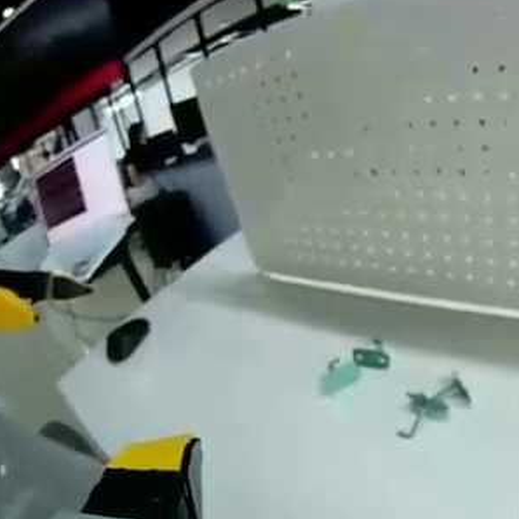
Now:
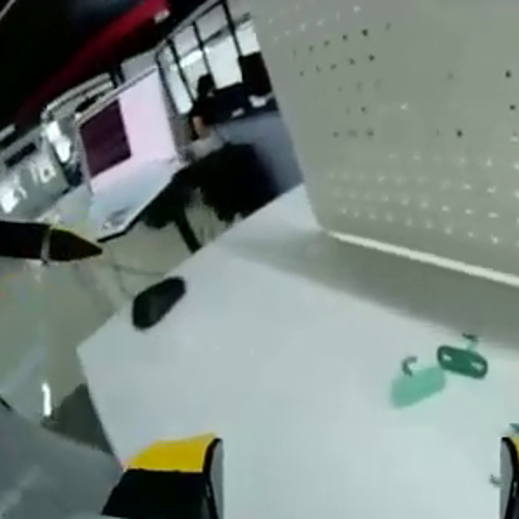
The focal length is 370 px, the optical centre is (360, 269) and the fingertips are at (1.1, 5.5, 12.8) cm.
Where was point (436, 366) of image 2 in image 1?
[352, 364]
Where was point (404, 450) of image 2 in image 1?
[333, 424]
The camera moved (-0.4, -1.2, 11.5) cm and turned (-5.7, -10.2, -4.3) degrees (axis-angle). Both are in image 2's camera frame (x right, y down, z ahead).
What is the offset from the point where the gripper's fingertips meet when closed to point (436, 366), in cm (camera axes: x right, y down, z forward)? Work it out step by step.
Match in image 1: (352, 364)
Lens distortion: small
Without the rotation = (352, 364) rotated by (5.7, 10.2, 4.3) degrees = (412, 328)
Parallax in y = 328 - 366 = -38 px
Pixels from centre = 328 - 269 = 59 px
Depth = (focal length * move down - pixels from centre * move ahead) / parallax = (370 * (-1.2) - 59 * 11.5) / (-38) = (-444 - 678.5) / (-38) = -1122.5 / (-38) = 29.5 cm
Right of the camera ~ 6.3 cm
Down from the camera ~ 8.1 cm
Offset = (right, down, depth) - fingertips = (6.3, 8.1, 29.5) - (1.1, 5.5, 12.8) = (5.2, 2.6, 16.7) cm
If I closed now, would that point be between the fingertips? no
